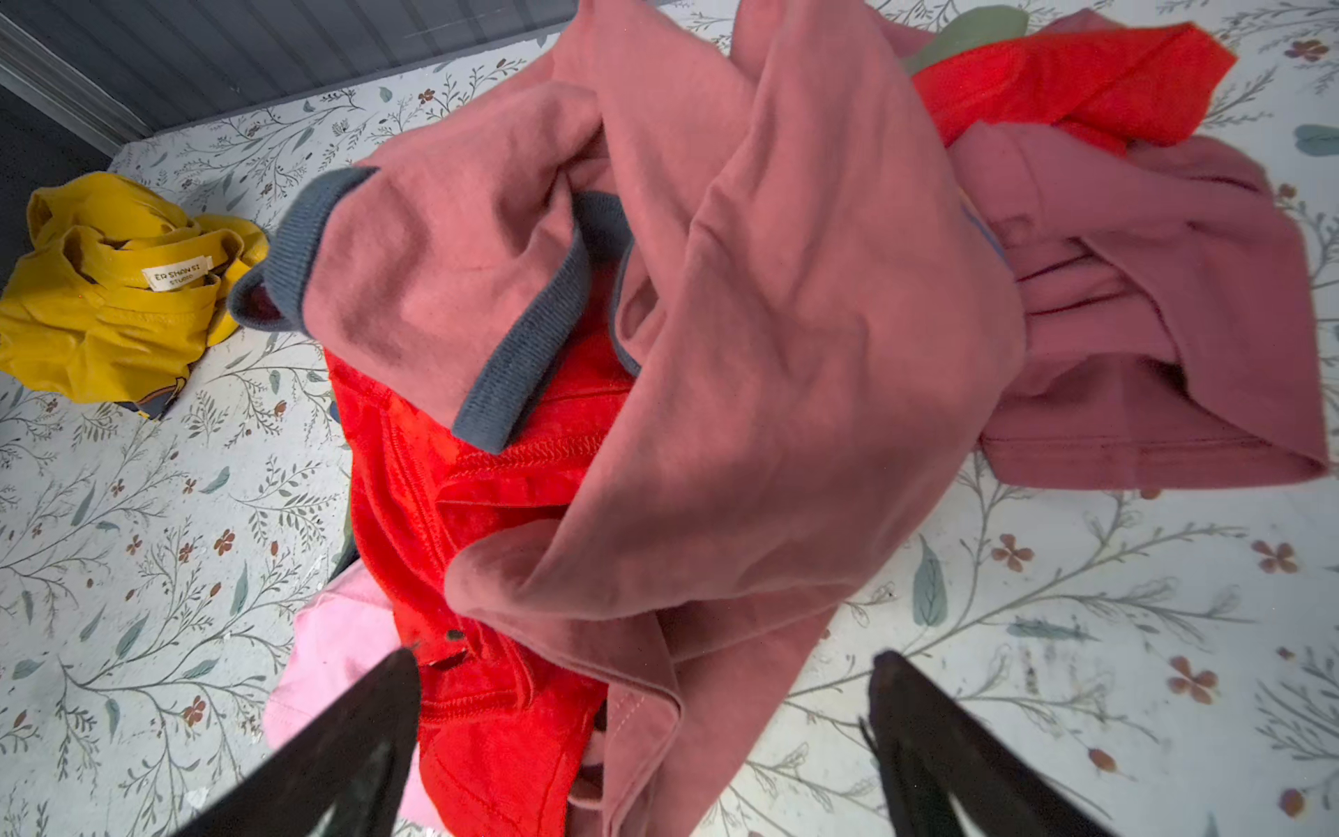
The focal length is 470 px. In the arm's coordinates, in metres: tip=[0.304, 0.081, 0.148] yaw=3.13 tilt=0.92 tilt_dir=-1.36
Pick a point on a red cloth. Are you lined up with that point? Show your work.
Red cloth: at (509, 710)
Where the gripper would land if lowered straight down: (710, 656)
Offset right in the image ~ -0.073 m
Offset up in the image ~ -0.016 m
Image right, in the arm's axes = (cos(yaw), sin(yaw)) = (cos(3.13), sin(3.13)) = (-1.000, 0.012)
Image up, in the arm's axes = (-sin(yaw), cos(yaw)) = (-0.012, -1.000)
Move = offset right * image right + offset up * image up = -0.073 * (-1.000, 0.012) + (-0.016) * (-0.012, -1.000) = (0.073, 0.015) m
New position = tip + move = (0.304, 0.081) + (0.073, 0.015) = (0.377, 0.096) m
Length of the move = sqrt(0.073**2 + 0.015**2) = 0.075 m
Lined up (within 0.02 m)? 0.075 >= 0.02, so no
